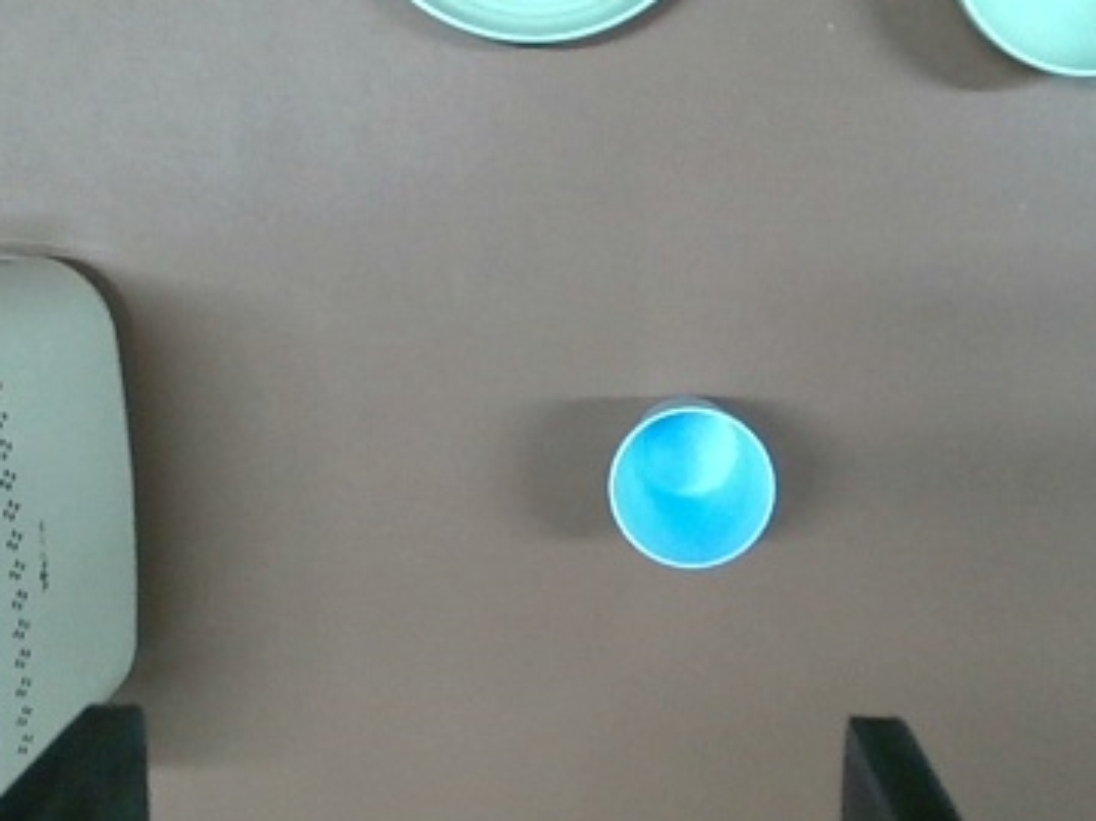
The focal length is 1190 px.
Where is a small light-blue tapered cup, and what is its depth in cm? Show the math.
Position in the image: (694, 486)
Endpoints: (634, 545), (750, 429)
Size in pixels = sqrt((750 - 634)**2 + (545 - 429)**2) = 164 px
Real size ~ 8.3 cm
Depth = focal length * real size / size in pixels = 1190 * 8.3 / 164 = 60.2 cm
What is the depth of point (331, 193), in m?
0.621
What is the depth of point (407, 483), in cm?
64.2
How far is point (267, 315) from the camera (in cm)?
63.1
